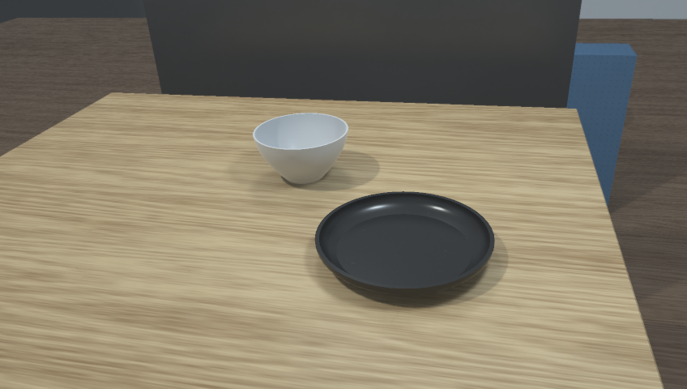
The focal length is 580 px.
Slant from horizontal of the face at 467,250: 1 degree
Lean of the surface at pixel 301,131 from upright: 25 degrees
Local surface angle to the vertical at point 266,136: 20 degrees
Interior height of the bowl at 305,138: 2.4 inches
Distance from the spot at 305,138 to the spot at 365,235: 9.4 inches
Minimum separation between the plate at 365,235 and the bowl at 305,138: 3.3 inches
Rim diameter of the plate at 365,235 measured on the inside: 7.2 inches
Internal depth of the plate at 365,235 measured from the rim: 0.7 inches
